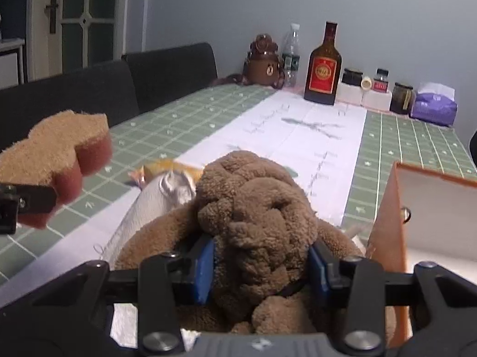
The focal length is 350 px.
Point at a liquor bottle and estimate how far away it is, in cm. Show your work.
Location: (325, 63)
Endpoints: (309, 60), (341, 65)
Apparent size = sqrt((341 - 309)**2 + (65 - 60)**2) = 32 px
Real size ~ 9.8 cm
Depth = focal length * real size / apparent size = 350 * 9.8 / 32 = 107.2 cm
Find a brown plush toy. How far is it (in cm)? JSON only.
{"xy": [261, 220], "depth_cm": 12.0}
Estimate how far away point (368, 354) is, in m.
0.054
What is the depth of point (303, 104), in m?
1.012
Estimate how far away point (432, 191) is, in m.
0.390
